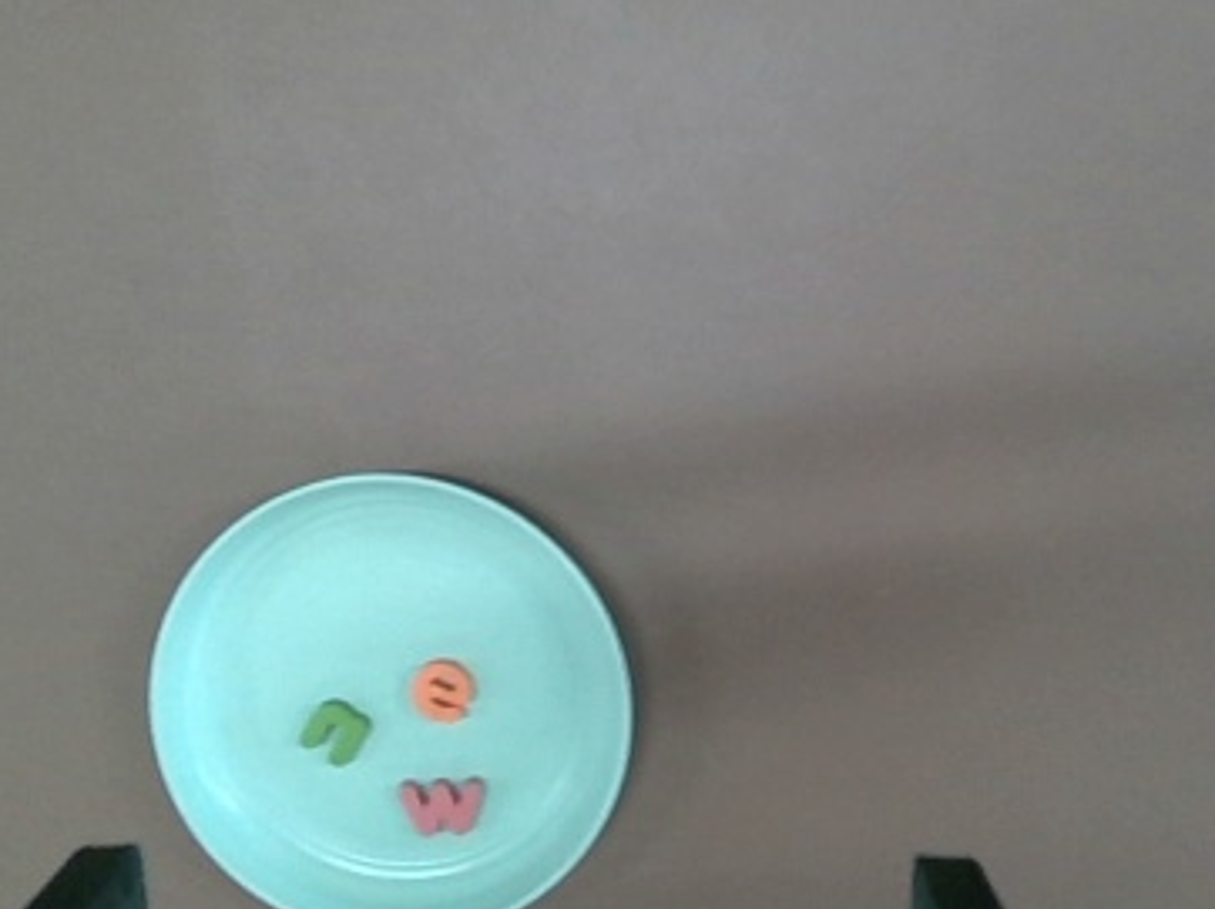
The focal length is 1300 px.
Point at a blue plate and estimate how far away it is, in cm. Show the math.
Pixel: (397, 796)
Edge pixels: (152, 707), (629, 707)
Span in the image = 629 - 152 = 477 px
Physical span ≈ 19.8 cm
Depth = focal length × physical span / span in the image = 1300 × 19.8 / 477 = 54.0 cm
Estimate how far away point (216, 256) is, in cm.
53.9
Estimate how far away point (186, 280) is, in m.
0.541
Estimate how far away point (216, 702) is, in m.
0.551
